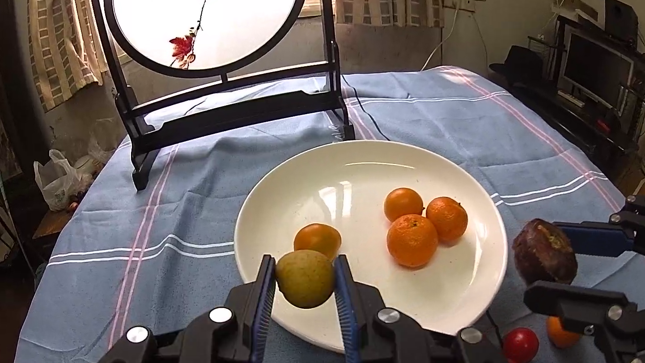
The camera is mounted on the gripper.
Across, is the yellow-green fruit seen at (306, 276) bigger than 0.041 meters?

no

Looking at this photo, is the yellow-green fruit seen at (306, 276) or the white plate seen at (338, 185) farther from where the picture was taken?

the white plate

